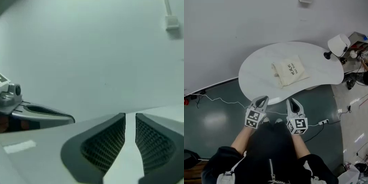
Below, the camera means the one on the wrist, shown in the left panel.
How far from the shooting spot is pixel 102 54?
0.697 meters

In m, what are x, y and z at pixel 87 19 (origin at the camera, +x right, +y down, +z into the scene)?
(-0.073, -0.533, 0.677)

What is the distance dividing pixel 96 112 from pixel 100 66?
357 millimetres

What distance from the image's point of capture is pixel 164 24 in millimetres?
440

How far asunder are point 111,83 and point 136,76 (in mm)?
184

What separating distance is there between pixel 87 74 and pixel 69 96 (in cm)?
25.9

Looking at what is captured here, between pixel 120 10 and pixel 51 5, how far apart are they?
2.303ft

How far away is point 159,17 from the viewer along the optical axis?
44.0cm

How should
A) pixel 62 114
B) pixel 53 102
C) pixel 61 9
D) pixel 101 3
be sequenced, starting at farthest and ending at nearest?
pixel 53 102 > pixel 61 9 > pixel 101 3 > pixel 62 114

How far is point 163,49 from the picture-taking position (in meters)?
0.493

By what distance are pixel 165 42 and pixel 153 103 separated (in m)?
0.431

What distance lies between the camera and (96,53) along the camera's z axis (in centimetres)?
71.2

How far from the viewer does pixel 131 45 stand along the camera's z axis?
58.6 cm

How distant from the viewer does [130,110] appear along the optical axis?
0.715 m

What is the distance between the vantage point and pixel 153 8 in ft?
1.433

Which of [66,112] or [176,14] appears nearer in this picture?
[176,14]

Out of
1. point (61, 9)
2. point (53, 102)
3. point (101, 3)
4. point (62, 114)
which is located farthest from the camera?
point (53, 102)

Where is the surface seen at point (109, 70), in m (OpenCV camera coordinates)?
(0.118, -0.149, 0.703)

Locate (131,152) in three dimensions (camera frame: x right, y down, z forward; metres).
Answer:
(0.139, 0.254, 0.391)

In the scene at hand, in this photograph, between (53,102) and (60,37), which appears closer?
(60,37)

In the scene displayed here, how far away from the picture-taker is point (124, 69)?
0.654m

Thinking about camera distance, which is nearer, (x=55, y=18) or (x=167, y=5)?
(x=167, y=5)

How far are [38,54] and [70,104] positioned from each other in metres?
0.569
